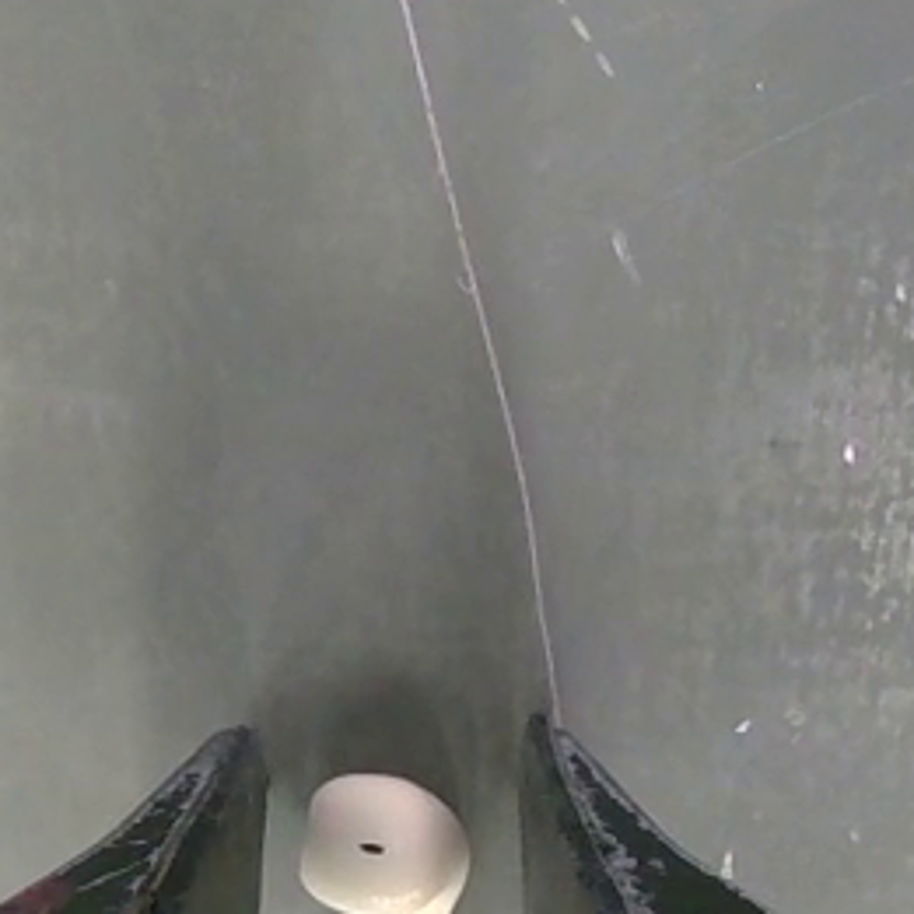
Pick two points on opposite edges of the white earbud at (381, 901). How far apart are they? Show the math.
Physical size ≈ 1.5 cm
Edges: (320, 901), (457, 901)
Size in pixels = 457 - 320 = 137 px
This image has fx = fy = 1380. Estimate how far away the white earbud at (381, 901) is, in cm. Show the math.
Depth = focal length × physical size / size in pixels = 1380 × 1.5 / 137 = 15.1 cm
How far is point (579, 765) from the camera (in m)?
0.132
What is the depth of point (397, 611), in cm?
14.8
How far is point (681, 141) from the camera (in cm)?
13.4
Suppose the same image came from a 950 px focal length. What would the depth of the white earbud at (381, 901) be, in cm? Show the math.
Depth = focal length × physical size / size in pixels = 950 × 1.5 / 137 = 10.4 cm
